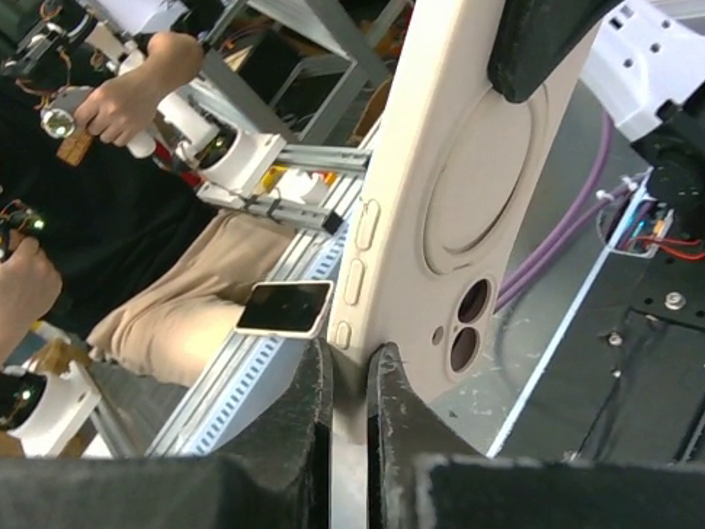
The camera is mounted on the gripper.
**Question:** What is the distance between the camera and the spot at pixel <143, 365>?
**Answer:** 980 mm

**Question:** Could you tell me how far apart the spot at pixel <628, 115> and the spot at pixel <143, 365> really are?
**Answer:** 854 mm

**Question:** How far does the camera sit from the spot at pixel <628, 115>?
**Answer:** 389 mm

**Question:** Compare the depth of the spot at pixel <298, 298> and the spot at pixel <291, 409>. Which is farther?
**Answer:** the spot at pixel <298, 298>

**Question:** Tell me the distance from the camera to the spot at pixel <48, 516>.
**Answer:** 31 mm

**Question:** In the actual world, the spot at pixel <291, 409> is how far from the spot at pixel <545, 119>?
**Answer:** 110 mm

